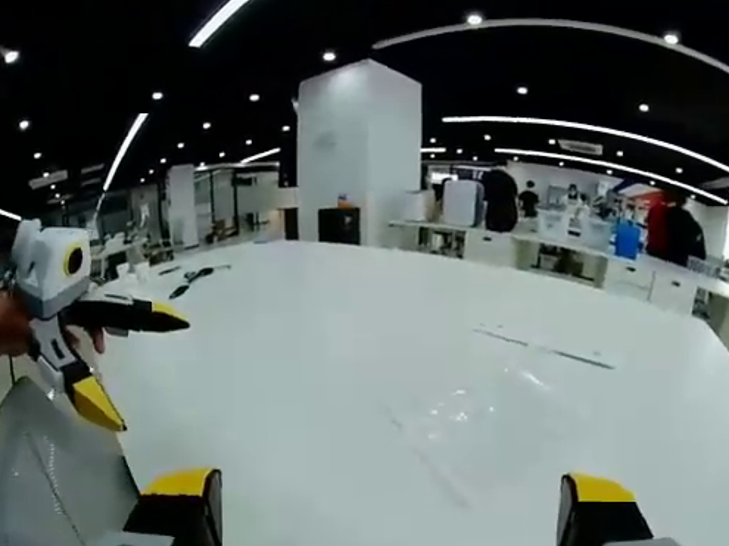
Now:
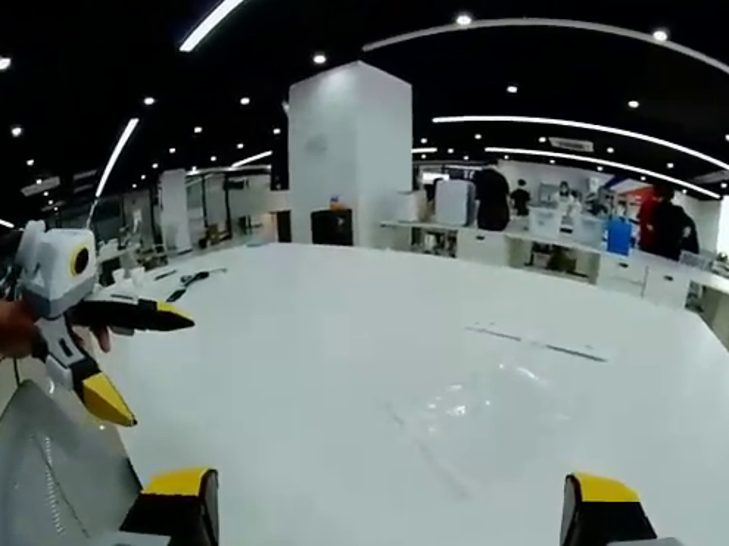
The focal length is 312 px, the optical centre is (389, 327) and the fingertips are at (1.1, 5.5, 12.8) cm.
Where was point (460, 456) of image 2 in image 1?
[461, 463]
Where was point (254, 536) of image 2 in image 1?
[253, 536]
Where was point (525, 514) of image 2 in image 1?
[523, 523]
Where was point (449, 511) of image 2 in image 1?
[447, 519]
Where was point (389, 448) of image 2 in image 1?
[388, 453]
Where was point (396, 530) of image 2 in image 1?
[393, 537]
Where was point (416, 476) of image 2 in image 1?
[414, 482]
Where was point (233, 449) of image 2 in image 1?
[231, 450]
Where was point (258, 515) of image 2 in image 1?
[256, 518]
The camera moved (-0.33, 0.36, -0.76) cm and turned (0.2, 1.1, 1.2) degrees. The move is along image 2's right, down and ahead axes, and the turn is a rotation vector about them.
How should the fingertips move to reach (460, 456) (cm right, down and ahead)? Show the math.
In image 1: (461, 463)
Lens distortion: small
Corrected for the turn = (461, 463) rotated by (-0.2, -1.1, -1.2) degrees = (458, 462)
Disparity in y = 462 - 456 = 6 px, too small to triangulate
Depth by eye ≈ 29.7 cm
Right of the camera ≈ 7.3 cm
Down from the camera ≈ 13.3 cm
From the fingertips = (right, down, depth) - fingertips = (7.3, 13.3, 29.7) - (1.1, 5.5, 12.8) = (6.2, 7.8, 16.9) cm
If I closed now, would that point be between the fingertips? no
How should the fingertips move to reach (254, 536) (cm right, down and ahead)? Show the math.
In image 1: (253, 536)
Lens distortion: too large to triangulate
Depth by eye ≈ 20.1 cm
Right of the camera ≈ -11.5 cm
Down from the camera ≈ 17.6 cm
From the fingertips = (right, down, depth) - fingertips = (-11.5, 17.6, 20.1) - (1.1, 5.5, 12.8) = (-12.6, 12.1, 7.3) cm
If I closed now, would that point be between the fingertips? no
